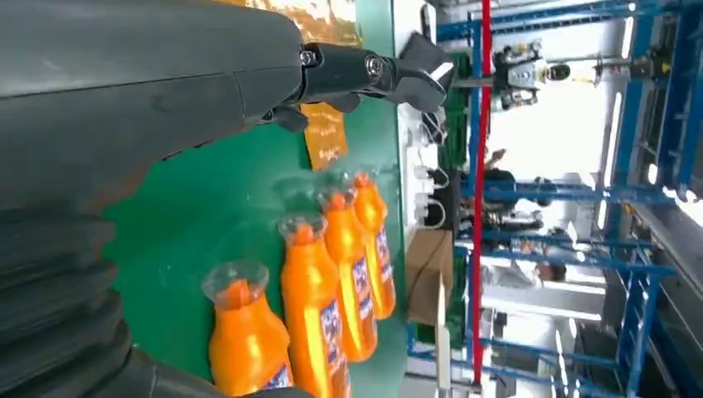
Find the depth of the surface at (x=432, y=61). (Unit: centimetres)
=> 98.2 cm or so.
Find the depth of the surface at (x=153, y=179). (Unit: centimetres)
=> 31.3 cm or so.
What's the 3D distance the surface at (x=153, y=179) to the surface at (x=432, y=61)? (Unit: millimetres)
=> I'd say 857 mm.
